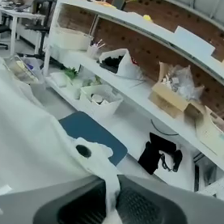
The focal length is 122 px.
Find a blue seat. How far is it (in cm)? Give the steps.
Location: (94, 136)
Opposite edges: (67, 116), (122, 158)
Span in pixels = sqrt((122 - 67)^2 + (158 - 116)^2) = 69 px
True span: about 37.9 cm
Distance from the camera = focal length * true span / span in pixels = 122 * 37.9 / 69 = 67.0 cm
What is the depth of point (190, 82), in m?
0.741
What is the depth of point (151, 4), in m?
0.977
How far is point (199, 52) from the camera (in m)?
0.516
